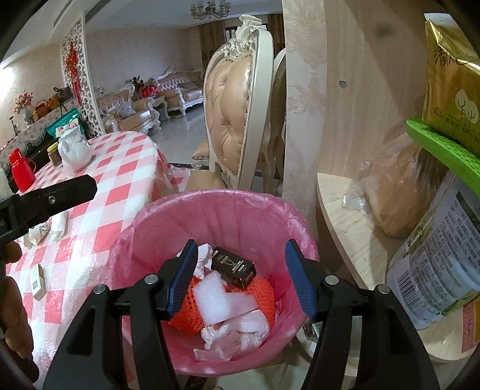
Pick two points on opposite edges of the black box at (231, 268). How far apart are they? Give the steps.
Real size ≈ 8.0 cm
Edges: (211, 259), (253, 278)
Apparent size = √((253 - 211)² + (278 - 259)²) = 46 px
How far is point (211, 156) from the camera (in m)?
0.842
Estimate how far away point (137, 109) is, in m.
2.627
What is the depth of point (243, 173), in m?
0.454
